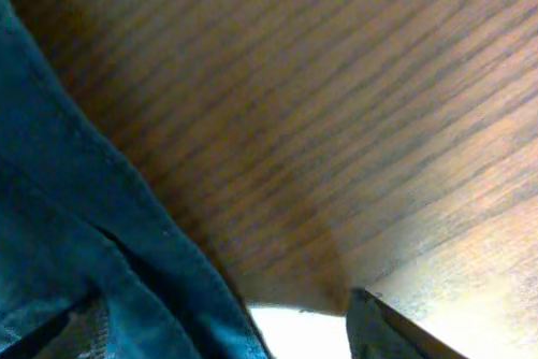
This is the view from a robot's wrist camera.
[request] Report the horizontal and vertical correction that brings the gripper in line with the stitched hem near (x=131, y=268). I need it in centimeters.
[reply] 2.4cm left / 1.6cm up.
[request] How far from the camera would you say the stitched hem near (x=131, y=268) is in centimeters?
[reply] About 8.9cm.
